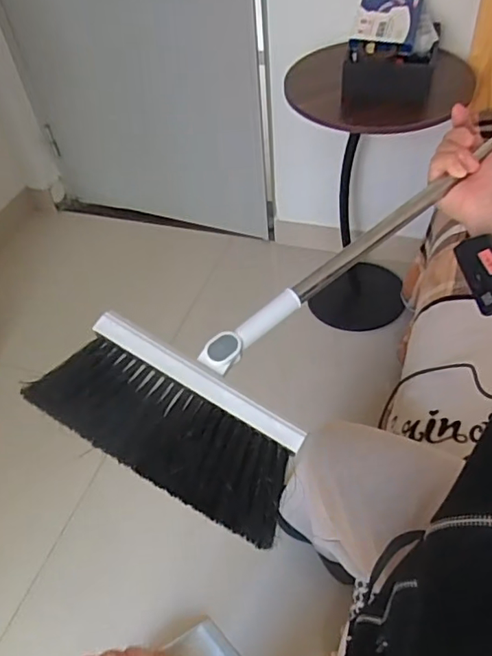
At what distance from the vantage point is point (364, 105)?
1.138m

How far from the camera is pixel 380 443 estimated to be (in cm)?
66.1

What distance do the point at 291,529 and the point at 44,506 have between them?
2.893 ft

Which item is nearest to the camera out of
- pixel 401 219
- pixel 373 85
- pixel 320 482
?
pixel 401 219

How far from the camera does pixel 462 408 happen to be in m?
0.725

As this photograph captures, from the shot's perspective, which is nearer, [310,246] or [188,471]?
[188,471]

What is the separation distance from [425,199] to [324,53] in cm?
88.4

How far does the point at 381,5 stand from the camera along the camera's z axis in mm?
1227

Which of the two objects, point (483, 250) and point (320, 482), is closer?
point (483, 250)

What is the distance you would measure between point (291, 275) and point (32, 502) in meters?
1.076

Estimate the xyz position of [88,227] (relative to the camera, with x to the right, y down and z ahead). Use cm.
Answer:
(-55.8, -32.1, 206.2)

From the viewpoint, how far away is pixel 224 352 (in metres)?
0.504

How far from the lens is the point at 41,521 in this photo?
1531mm

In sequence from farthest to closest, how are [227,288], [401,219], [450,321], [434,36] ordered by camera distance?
1. [227,288]
2. [434,36]
3. [450,321]
4. [401,219]

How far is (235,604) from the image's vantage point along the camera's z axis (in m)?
1.015

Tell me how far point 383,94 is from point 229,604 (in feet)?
3.481

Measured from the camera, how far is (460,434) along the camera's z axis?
2.296 ft

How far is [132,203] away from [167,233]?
0.786ft

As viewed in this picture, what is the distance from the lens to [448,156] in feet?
1.921

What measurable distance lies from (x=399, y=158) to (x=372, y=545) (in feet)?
3.991

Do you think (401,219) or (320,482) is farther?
(320,482)

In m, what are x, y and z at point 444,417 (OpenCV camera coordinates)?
(0.281, 0.134, 0.727)

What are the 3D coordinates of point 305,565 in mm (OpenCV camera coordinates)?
(128, 511, 1041)
